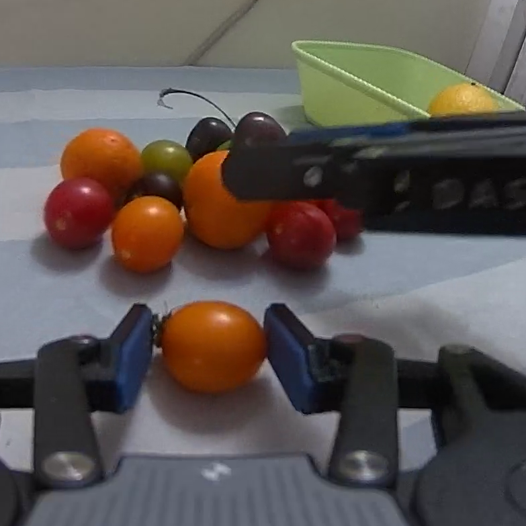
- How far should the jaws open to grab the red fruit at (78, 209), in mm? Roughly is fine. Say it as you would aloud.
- Twenty-seven millimetres.
